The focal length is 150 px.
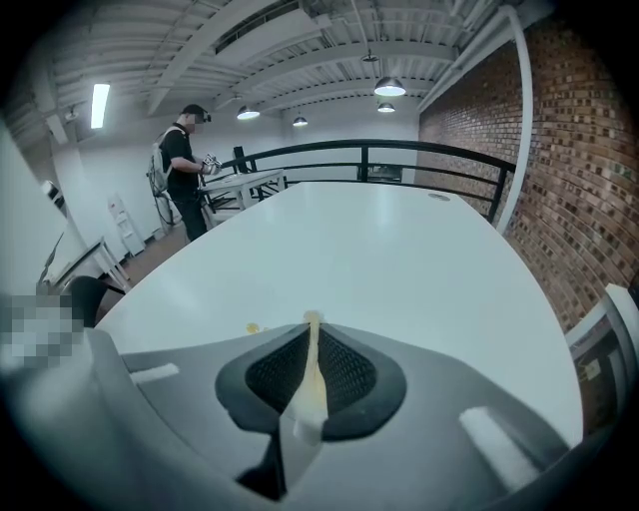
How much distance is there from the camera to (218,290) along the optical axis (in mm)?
143

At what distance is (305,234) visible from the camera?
225mm

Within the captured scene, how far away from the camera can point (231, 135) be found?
3.312m

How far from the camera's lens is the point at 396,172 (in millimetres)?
4647

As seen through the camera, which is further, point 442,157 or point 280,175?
point 442,157

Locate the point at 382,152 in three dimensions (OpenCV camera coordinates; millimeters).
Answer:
(2183, -3378, 4277)

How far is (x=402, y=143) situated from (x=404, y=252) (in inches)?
51.59

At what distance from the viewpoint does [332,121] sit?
4.157 m

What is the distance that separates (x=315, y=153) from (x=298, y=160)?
727mm

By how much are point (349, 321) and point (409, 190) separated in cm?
45.3

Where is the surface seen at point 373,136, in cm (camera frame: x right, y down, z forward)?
(185.0, -384.9, 407.2)

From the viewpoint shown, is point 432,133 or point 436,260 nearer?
point 436,260

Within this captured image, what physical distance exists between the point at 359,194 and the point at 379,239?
0.756 ft

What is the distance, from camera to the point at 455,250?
15.8 cm

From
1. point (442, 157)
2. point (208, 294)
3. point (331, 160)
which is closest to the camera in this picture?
point (208, 294)

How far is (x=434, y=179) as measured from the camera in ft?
8.580

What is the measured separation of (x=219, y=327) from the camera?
10.8cm

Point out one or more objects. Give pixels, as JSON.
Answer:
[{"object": "black railing", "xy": [399, 150]}, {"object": "person", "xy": [184, 169]}]
